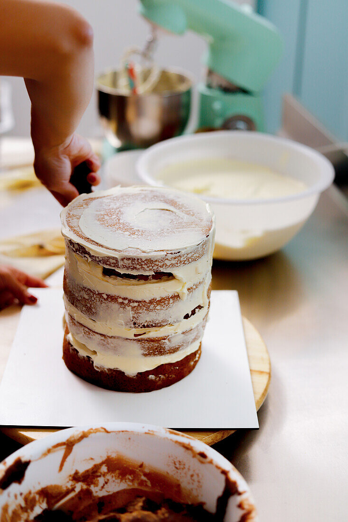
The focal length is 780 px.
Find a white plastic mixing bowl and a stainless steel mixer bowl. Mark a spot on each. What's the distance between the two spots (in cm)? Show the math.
White plastic mixing bowl: pixel (248, 215), depth ~ 109.8 cm
Stainless steel mixer bowl: pixel (144, 109), depth ~ 144.2 cm
Difference in the image plane ~ 26.8 cm
Depth difference = 144.2 - 109.8 = 34.4 cm
Straight-line distance = sqrt(difference in the image plane**2 + depth difference**2) = sqrt(26.8**2 + 34.4**2) = 43.6 cm
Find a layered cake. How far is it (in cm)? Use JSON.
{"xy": [136, 285], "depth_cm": 85.4}
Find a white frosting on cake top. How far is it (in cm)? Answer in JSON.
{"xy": [137, 220], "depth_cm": 89.2}
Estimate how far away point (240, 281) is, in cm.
116.9
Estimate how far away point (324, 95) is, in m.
1.859
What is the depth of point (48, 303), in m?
1.062
